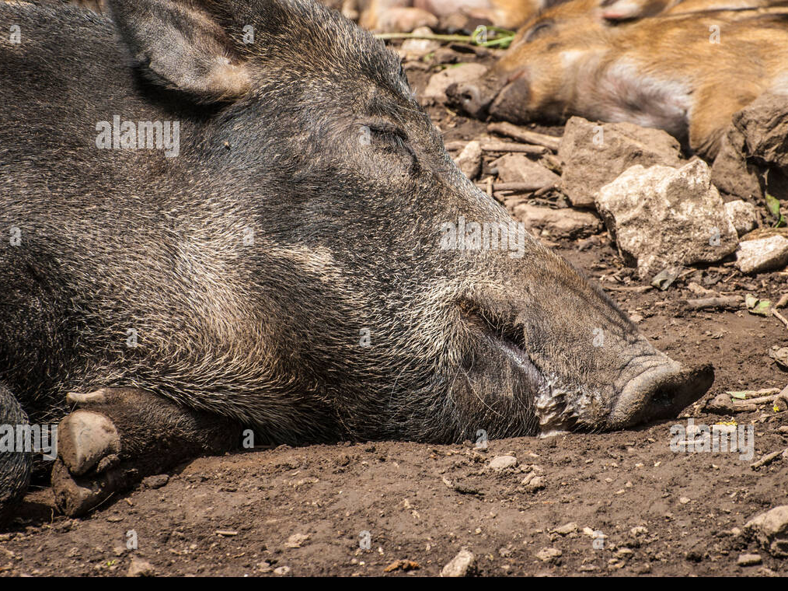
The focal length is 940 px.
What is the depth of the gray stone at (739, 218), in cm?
407.8
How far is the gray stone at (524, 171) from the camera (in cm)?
464.8
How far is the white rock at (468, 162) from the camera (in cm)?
469.1
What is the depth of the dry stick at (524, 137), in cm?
506.6
